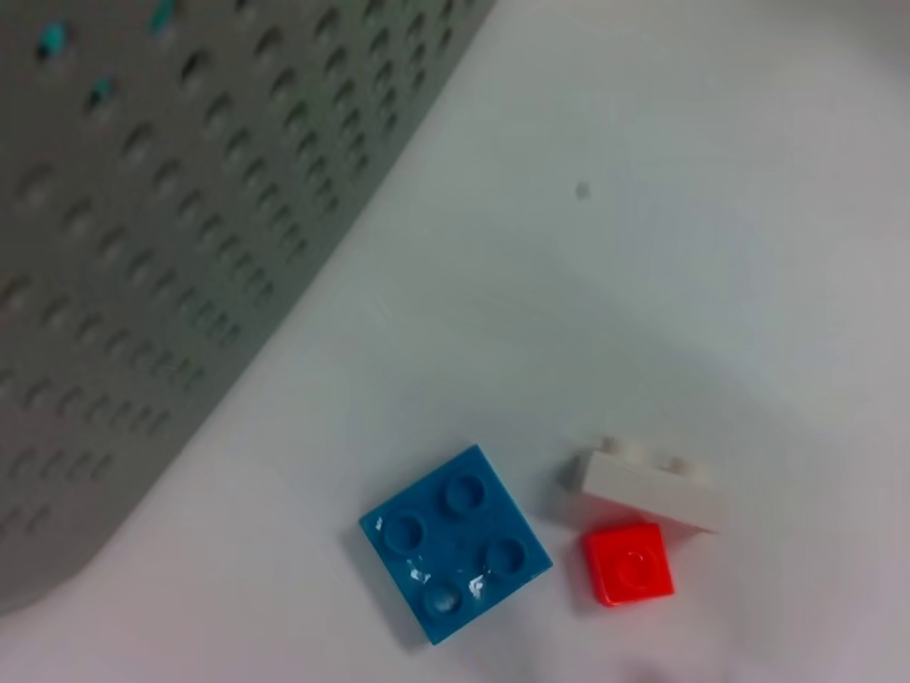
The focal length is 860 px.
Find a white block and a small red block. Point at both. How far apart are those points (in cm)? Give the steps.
White block: pixel (623, 475), depth ≈ 18.6 cm
Small red block: pixel (627, 555), depth ≈ 18.9 cm
Offset across the image ≈ 1.8 cm
Depth offset = 18.9 - 18.6 = 0.3 cm
Total distance = sqrt(offset across the image^2 + depth offset^2) = sqrt(1.8^2 + 0.3^2) = 1.8 cm
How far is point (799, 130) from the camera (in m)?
0.21
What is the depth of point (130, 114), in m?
0.09
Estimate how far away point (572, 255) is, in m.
0.21
